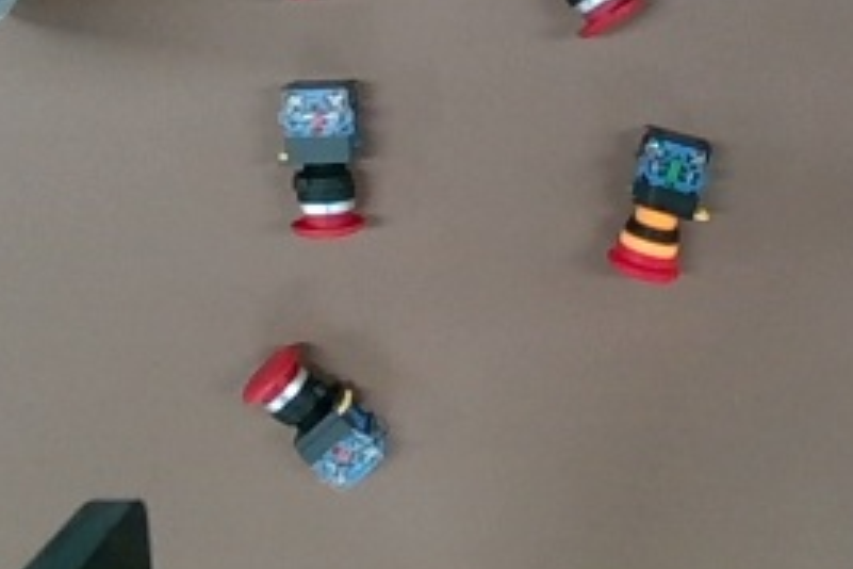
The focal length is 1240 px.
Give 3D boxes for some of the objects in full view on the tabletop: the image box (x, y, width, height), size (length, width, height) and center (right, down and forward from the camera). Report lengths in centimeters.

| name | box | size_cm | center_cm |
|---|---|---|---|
| small toy figure | [243, 342, 144, 147] | [7.9, 3.7, 3.1] | [-5.4, 6.5, 68.9] |

